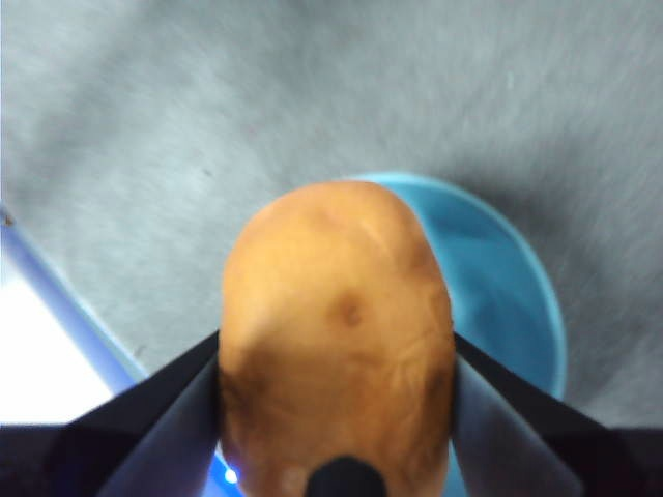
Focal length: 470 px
From the camera, how far is the bowl @ (x=513, y=300) (centimeters)?
=> 18.3 cm
Depth of the potato @ (x=337, y=347) from the viewer (centimeters)?
=> 9.0 cm
From the camera, how far is the spot at pixel (x=434, y=275) (centimeters)?
=> 10.4 cm
distance from camera to the spot at pixel (x=250, y=334) (centimeters)?
=> 9.3 cm
